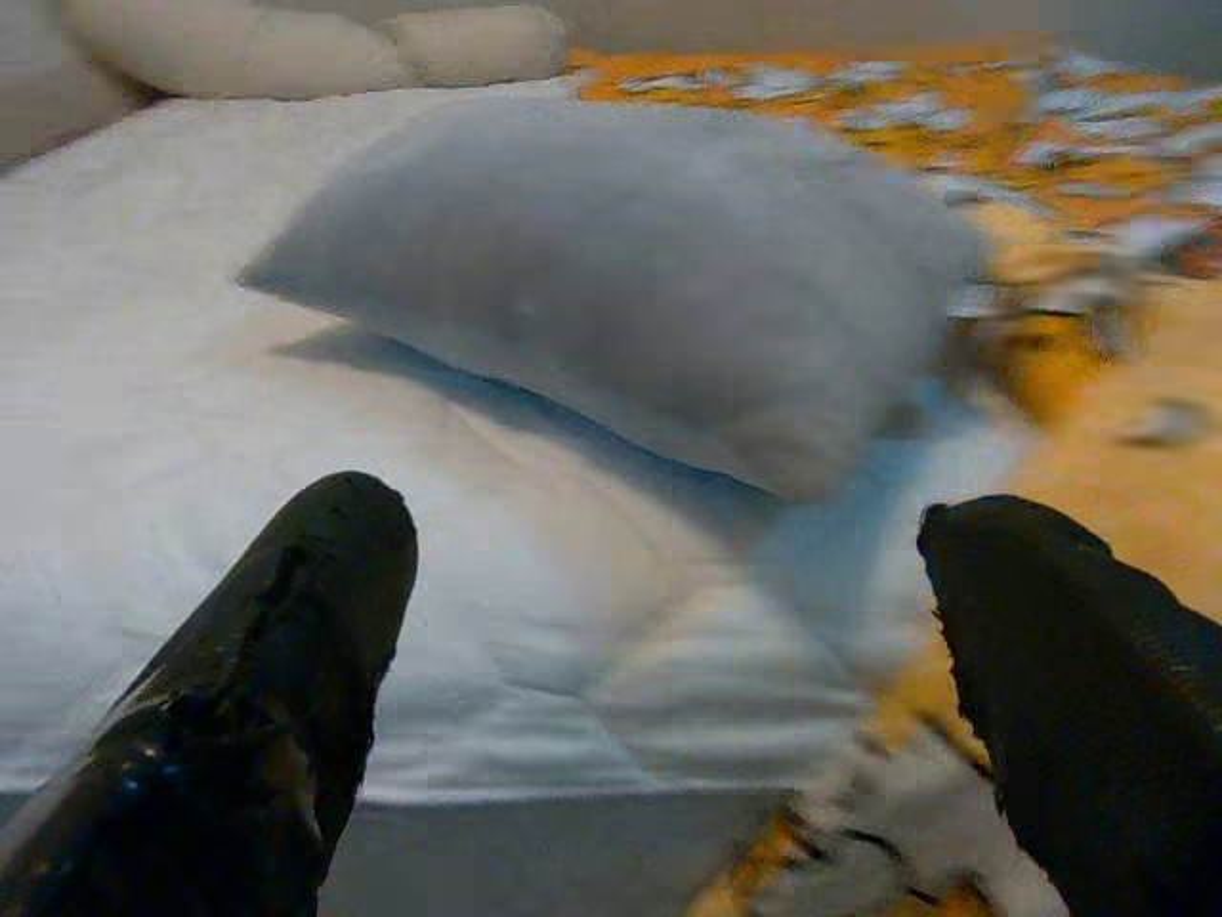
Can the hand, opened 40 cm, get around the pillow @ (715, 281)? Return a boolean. True
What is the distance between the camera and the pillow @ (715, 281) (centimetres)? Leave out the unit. 34.8
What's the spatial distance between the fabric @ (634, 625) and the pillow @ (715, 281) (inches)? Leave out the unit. 6.7
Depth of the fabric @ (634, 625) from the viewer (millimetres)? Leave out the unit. 380
